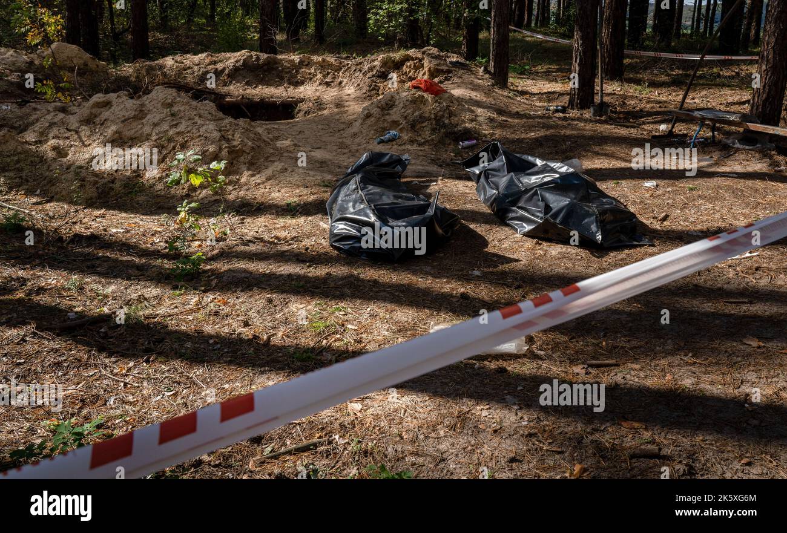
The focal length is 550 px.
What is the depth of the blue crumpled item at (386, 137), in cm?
836.7
